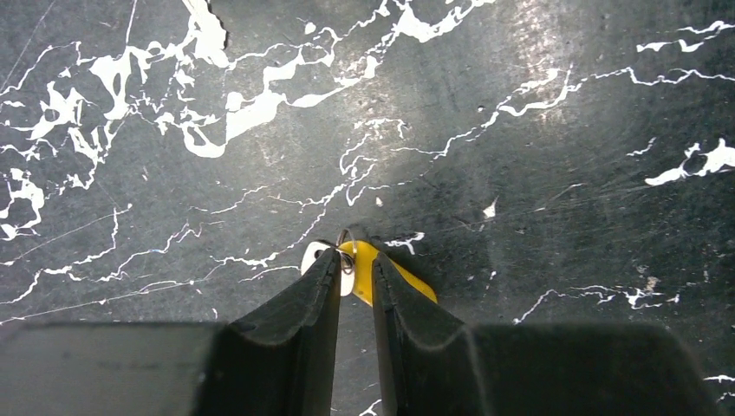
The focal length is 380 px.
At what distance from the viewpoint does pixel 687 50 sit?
0.118 m

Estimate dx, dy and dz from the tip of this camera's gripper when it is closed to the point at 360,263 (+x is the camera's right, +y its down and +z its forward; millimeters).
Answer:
(3, 3, 5)

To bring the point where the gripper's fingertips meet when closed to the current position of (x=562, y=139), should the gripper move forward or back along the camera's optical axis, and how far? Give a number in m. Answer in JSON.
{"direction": "back", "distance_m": 0.018}

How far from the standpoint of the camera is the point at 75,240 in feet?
0.633

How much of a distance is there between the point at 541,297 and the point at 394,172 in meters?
0.075

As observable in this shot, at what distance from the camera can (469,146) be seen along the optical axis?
13.9cm

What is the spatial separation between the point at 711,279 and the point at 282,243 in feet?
0.529

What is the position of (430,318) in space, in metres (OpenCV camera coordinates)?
(0.015, 0.023, 0.079)

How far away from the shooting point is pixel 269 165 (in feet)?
0.521

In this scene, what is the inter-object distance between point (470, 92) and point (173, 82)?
12.4 cm

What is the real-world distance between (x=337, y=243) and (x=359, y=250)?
10 millimetres

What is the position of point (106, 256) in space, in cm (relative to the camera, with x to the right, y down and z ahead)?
(-13.1, 2.3, 19.0)

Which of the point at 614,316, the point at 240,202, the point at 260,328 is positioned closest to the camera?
the point at 260,328

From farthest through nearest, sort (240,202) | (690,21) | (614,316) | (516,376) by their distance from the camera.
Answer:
(240,202), (614,316), (690,21), (516,376)

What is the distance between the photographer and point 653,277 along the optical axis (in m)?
0.134

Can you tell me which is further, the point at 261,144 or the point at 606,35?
the point at 261,144

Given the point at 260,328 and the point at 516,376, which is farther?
the point at 260,328

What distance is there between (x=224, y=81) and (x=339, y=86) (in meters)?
0.050

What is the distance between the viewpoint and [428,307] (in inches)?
3.47

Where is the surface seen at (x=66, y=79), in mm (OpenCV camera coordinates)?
(-138, -62, 174)

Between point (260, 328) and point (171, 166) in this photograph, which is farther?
point (171, 166)

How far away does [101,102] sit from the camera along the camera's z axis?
17.2 centimetres

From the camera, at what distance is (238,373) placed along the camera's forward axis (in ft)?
0.133

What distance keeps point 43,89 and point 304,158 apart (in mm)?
136

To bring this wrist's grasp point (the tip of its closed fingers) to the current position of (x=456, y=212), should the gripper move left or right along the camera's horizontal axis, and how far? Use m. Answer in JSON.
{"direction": "right", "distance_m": 0.039}

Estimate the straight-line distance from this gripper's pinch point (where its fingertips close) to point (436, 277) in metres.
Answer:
0.035

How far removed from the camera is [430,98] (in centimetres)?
13.9
